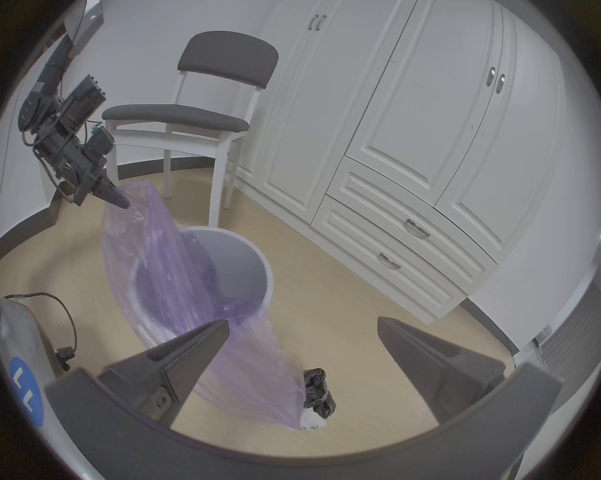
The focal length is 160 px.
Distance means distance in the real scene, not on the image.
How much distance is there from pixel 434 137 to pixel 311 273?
704mm

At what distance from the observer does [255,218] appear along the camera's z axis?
2.728ft

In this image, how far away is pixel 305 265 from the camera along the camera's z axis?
692 mm

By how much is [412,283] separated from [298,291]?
1.648 feet

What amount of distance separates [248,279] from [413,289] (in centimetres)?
69.8

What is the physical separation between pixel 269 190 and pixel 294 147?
269 mm

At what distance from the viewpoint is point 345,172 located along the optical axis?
62.1 centimetres

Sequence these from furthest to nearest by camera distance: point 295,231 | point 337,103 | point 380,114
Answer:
1. point 295,231
2. point 337,103
3. point 380,114

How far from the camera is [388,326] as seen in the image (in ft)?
0.255

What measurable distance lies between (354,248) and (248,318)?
0.618 m

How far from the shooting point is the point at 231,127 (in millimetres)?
286

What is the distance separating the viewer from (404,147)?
0.475 m

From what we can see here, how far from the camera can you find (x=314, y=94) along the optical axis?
1.825 ft

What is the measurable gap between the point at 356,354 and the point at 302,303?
0.809 ft

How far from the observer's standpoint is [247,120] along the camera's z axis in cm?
54.7

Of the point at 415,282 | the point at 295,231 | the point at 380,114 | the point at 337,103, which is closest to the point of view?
the point at 380,114

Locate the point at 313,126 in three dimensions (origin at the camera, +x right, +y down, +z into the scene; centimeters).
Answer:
(5.5, -49.9, 61.9)

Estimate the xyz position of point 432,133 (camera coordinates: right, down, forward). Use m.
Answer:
(0.460, -0.375, 0.403)

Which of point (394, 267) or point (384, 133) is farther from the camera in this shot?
point (394, 267)

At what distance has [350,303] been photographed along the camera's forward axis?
60.7cm

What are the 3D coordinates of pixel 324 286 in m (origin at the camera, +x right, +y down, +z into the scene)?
(0.096, 0.186, 0.634)

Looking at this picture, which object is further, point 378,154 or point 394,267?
point 394,267

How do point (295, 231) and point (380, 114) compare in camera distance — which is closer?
point (380, 114)
